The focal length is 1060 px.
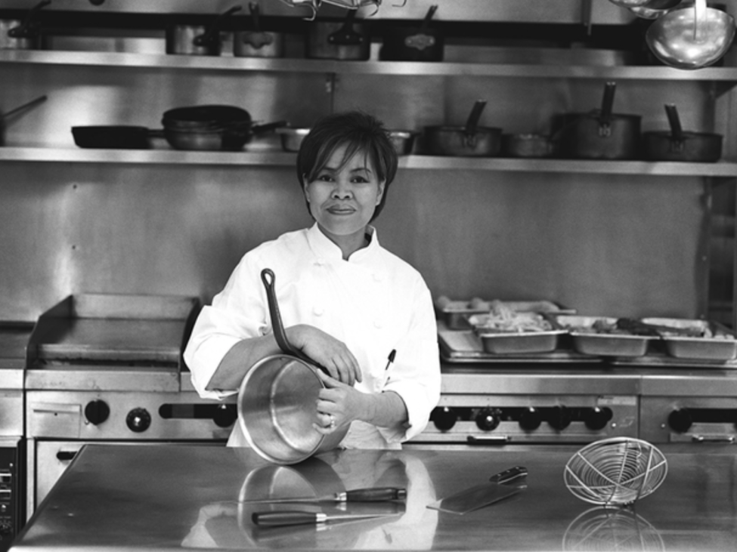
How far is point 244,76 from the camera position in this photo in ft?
13.9

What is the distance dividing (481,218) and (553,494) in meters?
2.36

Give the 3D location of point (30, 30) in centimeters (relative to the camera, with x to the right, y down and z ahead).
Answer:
(-120, -87, 377)

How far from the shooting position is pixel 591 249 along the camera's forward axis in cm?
436

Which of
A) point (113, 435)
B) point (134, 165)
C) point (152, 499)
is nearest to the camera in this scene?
point (152, 499)

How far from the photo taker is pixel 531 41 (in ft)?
14.4

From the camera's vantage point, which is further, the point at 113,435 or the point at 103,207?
the point at 103,207

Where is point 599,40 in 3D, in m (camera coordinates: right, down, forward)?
(0.95, -0.97, 4.37)

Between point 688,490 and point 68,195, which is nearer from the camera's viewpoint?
point 688,490

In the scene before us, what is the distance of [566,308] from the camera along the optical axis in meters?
4.29

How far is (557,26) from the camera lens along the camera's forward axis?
4199mm

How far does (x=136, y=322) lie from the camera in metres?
4.13

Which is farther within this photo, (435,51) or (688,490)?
(435,51)

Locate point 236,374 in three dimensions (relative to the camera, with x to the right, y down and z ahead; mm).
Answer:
(-304, 229, 2455)

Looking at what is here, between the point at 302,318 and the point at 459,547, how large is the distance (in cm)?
114

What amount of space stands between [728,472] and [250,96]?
2606mm

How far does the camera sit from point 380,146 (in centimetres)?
268

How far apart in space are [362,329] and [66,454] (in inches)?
48.5

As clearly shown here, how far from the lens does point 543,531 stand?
1825 mm

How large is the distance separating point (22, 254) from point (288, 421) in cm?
227

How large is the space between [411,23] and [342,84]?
1.21 feet

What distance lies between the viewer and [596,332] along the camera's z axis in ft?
12.0

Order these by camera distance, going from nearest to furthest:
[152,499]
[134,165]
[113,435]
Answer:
[152,499], [113,435], [134,165]
